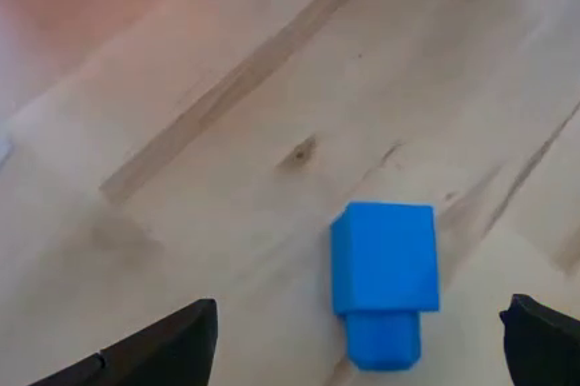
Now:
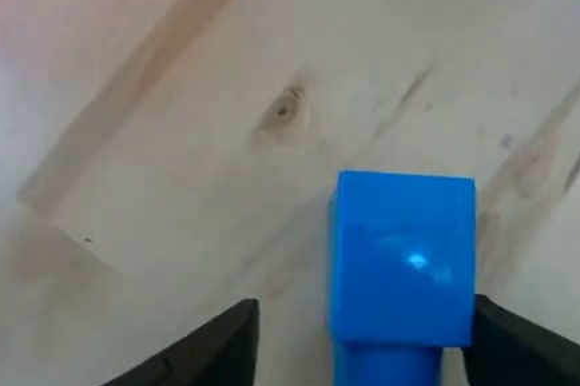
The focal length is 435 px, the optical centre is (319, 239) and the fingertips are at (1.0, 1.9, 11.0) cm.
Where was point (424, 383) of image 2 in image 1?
[409, 336]
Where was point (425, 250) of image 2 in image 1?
[403, 251]
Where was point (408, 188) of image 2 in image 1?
[392, 212]
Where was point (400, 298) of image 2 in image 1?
[387, 279]
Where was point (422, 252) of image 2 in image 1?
[401, 252]
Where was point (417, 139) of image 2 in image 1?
[391, 187]
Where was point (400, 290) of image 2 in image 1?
[389, 273]
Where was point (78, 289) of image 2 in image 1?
[138, 261]
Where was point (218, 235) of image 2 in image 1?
[246, 234]
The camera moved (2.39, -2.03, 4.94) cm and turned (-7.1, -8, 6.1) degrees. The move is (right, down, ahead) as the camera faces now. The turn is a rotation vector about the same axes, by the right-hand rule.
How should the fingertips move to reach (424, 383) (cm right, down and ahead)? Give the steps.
Match in image 1: (409, 336)
Lens distortion: small
Corrected for the turn = (409, 336) rotated by (7.1, 8, -6.1) degrees = (480, 270)
Disparity in y = 270 - 383 = -113 px
Pixels from centre = 270 - 239 = 31 px
Depth = (focal length * move down - pixels from centre * move ahead) / disparity = (435 * (-2.03) - 31 * 4.94) / (-113) = (-883.05 - 153.14) / (-113) = -1036.19 / (-113) = 9.2 cm
Right of the camera = (x - centre x) * depth / focal length = (424 - 319) * 9.2 / 435 = 2.2 cm
Down from the camera = (y - centre y) * depth / focal length = (383 - 239) * 9.2 / 435 = 3.0 cm
From the fingertips = (right, down, depth) - fingertips = (2.2, 3.0, 9.2) - (1.0, 1.9, 11.0) = (1.2, 1.1, -1.8) cm
Is that point where the fingertips would close? yes
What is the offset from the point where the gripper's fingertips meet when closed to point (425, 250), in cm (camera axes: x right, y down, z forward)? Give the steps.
Match in image 1: (403, 251)
Lens distortion: small
Corrected for the turn = (403, 251) rotated by (7.1, 8, -6.1) degrees = (467, 184)
Disparity in y = 184 - 250 = -66 px
Pixels from centre = 184 - 239 = -55 px
Depth = (focal length * move down - pixels from centre * move ahead) / disparity = (435 * (-2.03) - (-55) * 4.94) / (-66) = (-883.05 - (-271.7)) / (-66) = -611.35 / (-66) = 9.3 cm
Right of the camera = (x - centre x) * depth / focal length = (425 - 319) * 9.3 / 435 = 2.3 cm
Down from the camera = (y - centre y) * depth / focal length = (250 - 239) * 9.3 / 435 = 0.2 cm
From the fingertips = (right, down, depth) - fingertips = (2.3, 0.2, 9.3) - (1.0, 1.9, 11.0) = (1.3, -1.7, -1.7) cm
Is that point where the fingertips would close? no
